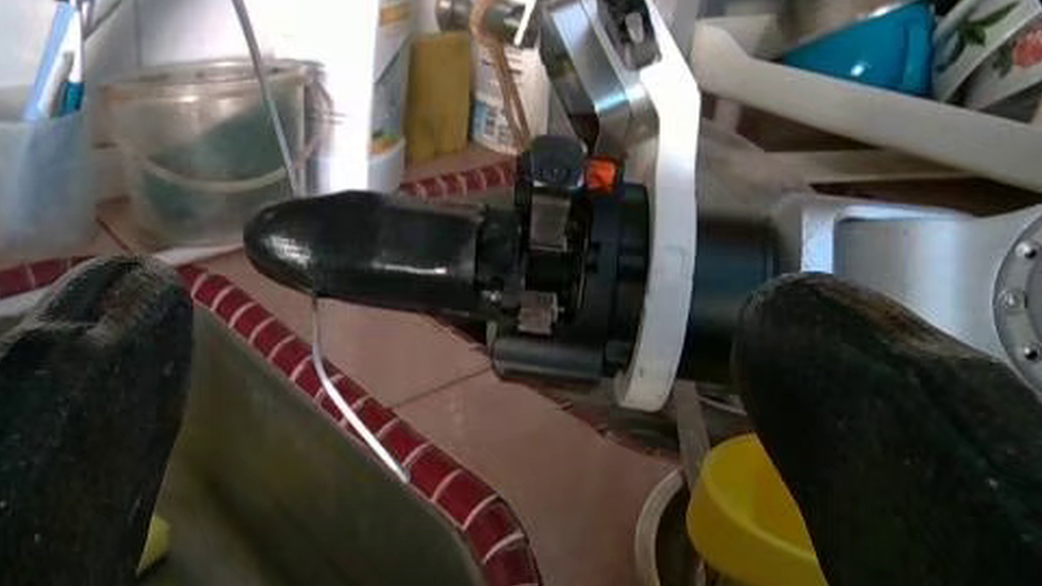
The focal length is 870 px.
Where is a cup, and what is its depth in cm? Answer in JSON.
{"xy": [24, 172], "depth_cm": 43.7}
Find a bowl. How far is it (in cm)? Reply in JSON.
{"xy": [750, 532], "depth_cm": 21.1}
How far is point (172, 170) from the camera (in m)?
0.446
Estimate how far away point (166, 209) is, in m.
0.456
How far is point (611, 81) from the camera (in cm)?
22.1
